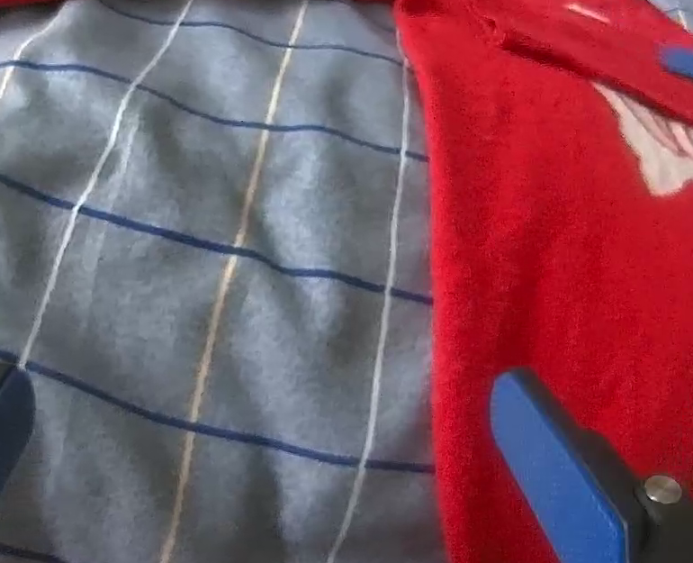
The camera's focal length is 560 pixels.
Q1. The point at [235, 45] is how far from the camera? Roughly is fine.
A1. Approximately 20 cm

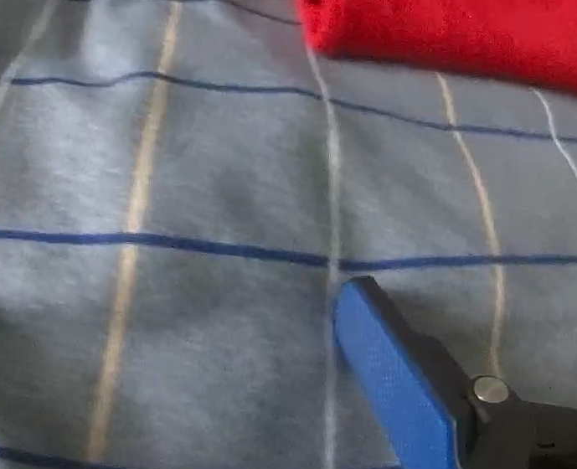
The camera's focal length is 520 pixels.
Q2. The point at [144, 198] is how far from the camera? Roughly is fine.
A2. Approximately 12 cm

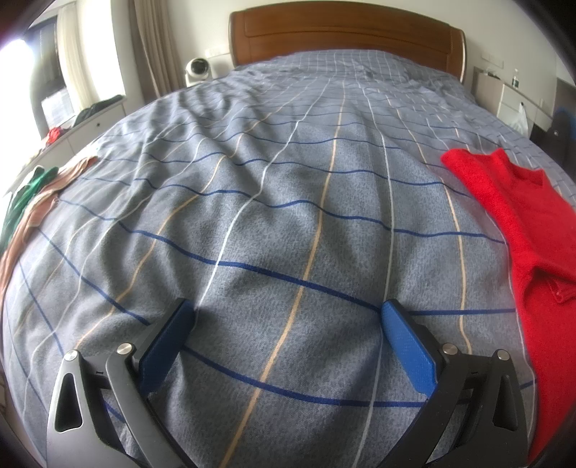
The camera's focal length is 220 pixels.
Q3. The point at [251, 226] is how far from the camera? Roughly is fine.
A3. Approximately 12 cm

